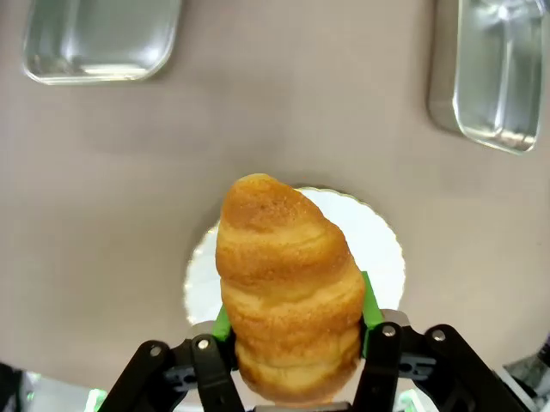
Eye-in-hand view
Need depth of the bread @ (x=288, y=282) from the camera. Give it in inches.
4.0 in
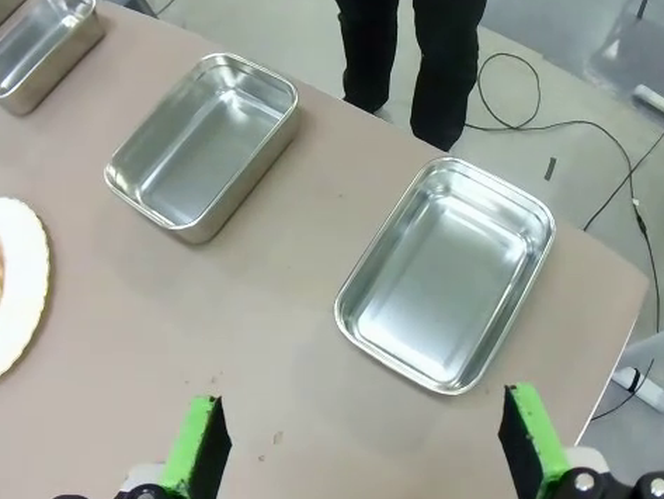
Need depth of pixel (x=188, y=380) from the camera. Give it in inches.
17.1 in
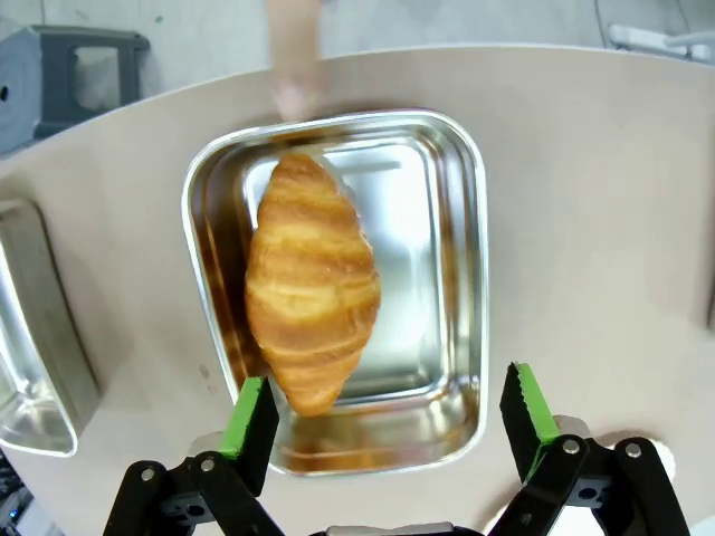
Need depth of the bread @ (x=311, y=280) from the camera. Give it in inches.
7.2 in
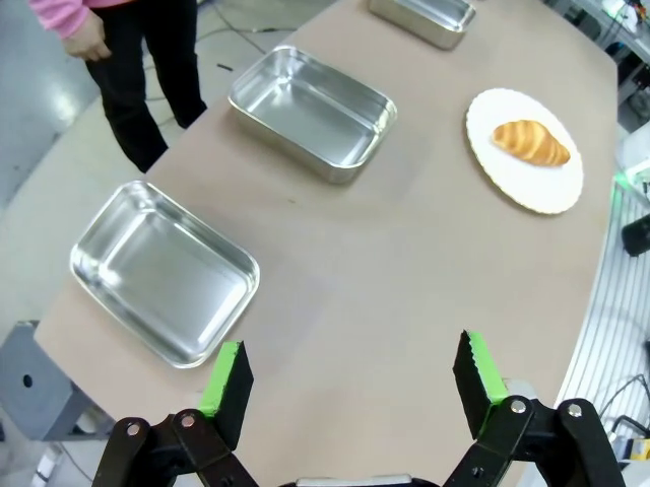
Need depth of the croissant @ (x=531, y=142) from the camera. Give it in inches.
18.1 in
